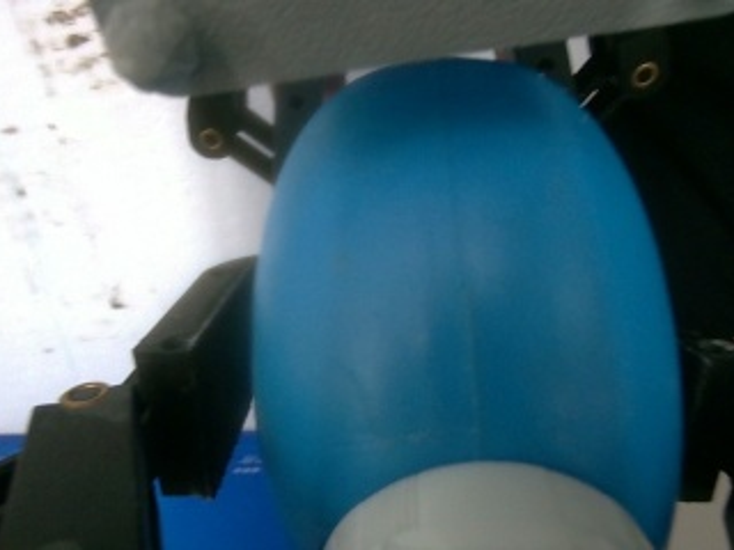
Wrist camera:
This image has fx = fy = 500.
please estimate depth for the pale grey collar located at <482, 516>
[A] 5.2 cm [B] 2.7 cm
[A]

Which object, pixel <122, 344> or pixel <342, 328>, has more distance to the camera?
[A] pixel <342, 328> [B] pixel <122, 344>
[B]

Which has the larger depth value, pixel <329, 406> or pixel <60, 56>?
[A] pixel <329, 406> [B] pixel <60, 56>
[B]

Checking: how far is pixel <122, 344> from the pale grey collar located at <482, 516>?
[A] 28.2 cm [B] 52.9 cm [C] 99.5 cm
[A]

